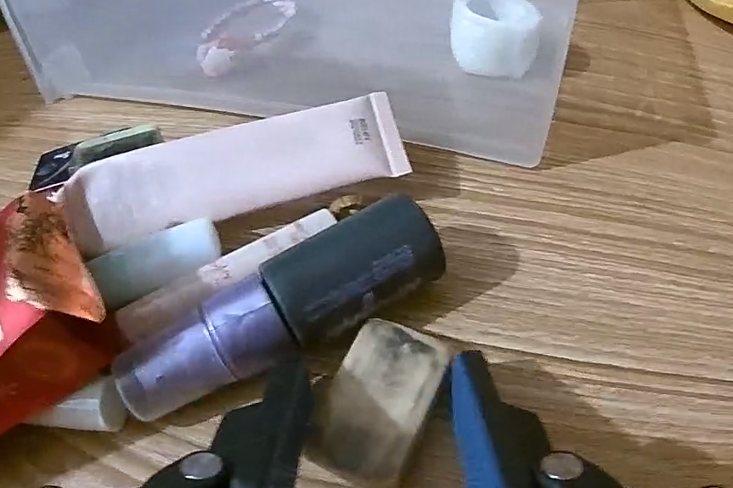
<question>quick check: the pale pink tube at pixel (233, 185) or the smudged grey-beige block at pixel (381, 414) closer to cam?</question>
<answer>Pretty sure it's the smudged grey-beige block.</answer>
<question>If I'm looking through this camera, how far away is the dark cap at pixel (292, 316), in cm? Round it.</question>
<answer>The camera is 12 cm from the dark cap at pixel (292, 316).</answer>
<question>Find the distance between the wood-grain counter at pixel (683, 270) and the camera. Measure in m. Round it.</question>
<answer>0.15 m from the camera.</answer>
